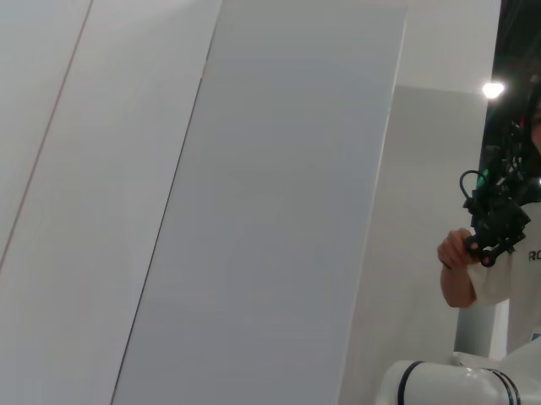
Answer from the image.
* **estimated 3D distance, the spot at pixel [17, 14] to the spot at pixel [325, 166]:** 24.1 in
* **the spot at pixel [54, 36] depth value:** 25.8 in
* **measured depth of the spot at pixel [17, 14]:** 23.3 in
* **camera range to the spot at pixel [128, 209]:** 35.7 in
